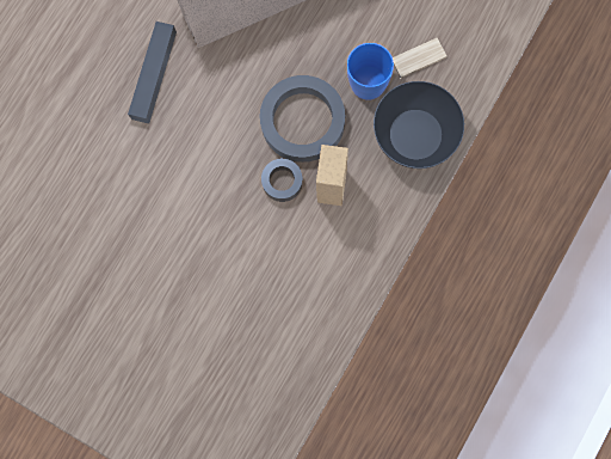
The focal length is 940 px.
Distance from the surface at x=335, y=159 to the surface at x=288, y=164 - 4.2 inches
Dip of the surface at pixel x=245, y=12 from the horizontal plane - 90 degrees
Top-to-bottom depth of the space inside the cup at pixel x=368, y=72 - 2.4 inches
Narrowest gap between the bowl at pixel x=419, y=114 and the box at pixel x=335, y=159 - 1.7 inches
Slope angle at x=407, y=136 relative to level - 0 degrees
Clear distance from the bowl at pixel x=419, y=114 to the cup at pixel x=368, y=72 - 0.3 inches
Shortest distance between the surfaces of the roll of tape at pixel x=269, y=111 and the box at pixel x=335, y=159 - 0.5 inches
